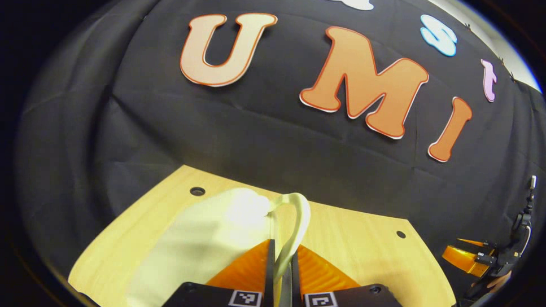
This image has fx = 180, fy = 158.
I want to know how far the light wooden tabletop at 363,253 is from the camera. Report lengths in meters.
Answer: Approximately 0.482 meters.
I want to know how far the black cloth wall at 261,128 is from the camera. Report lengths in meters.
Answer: Approximately 0.609 meters.
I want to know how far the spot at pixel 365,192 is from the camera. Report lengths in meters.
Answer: Approximately 0.681 meters.
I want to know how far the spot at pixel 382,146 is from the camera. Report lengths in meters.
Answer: Approximately 0.567 meters.
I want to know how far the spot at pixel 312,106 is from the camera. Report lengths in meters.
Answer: Approximately 0.539 meters.
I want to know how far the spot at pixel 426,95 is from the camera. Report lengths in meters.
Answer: Approximately 0.440 meters.
